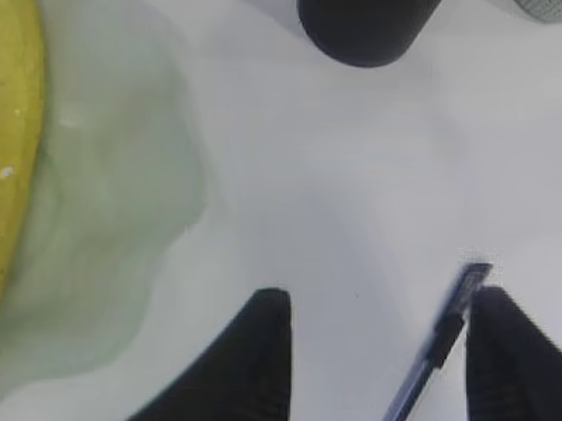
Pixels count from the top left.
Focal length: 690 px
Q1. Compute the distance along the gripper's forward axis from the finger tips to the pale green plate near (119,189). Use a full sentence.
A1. Only counting the approach direction, the pale green plate near (119,189) is forward of the fingertip plane by 0.215m.

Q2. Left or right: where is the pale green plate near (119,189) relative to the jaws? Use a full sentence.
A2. Relative to the end effector, the pale green plate near (119,189) falls on the left.

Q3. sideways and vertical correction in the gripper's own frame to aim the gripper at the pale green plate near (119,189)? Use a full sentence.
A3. To center the pale green plate near (119,189) on the tool axis, the gripper moves 0.128m to the left and 0.067m down.

